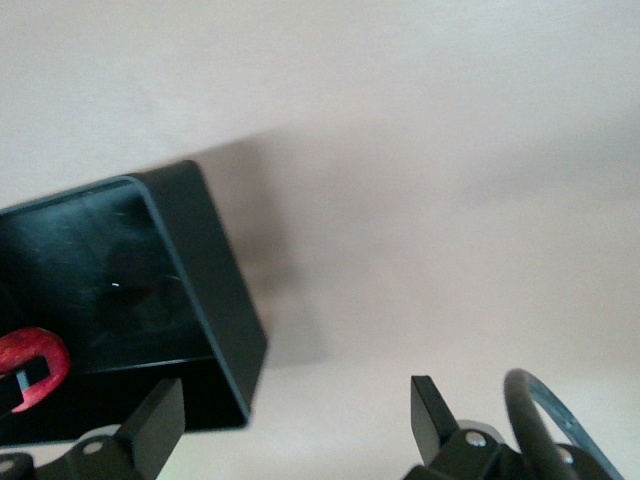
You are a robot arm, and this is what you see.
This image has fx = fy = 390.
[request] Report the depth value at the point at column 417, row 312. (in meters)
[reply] Estimated at 0.38 meters.
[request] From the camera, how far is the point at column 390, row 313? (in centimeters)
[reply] I'd estimate 38 centimeters.
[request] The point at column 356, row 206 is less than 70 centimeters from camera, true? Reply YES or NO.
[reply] YES
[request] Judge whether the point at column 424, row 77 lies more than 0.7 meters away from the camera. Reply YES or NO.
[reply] NO
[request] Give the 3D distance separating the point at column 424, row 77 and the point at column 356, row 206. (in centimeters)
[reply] Just about 12 centimeters.
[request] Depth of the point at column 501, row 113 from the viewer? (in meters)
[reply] About 0.30 meters from the camera.
